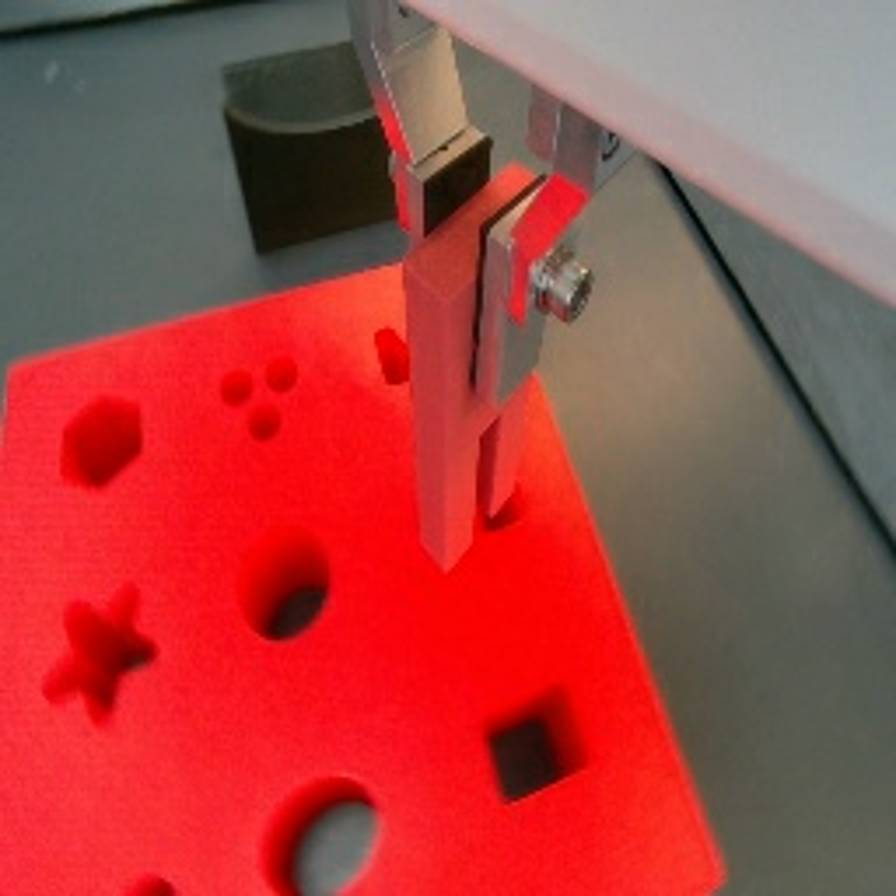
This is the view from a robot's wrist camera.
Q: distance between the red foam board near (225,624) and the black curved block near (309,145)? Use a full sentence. The red foam board near (225,624) and the black curved block near (309,145) are 211 millimetres apart.
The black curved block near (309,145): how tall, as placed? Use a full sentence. In this pose, the height of the black curved block near (309,145) is 65 millimetres.
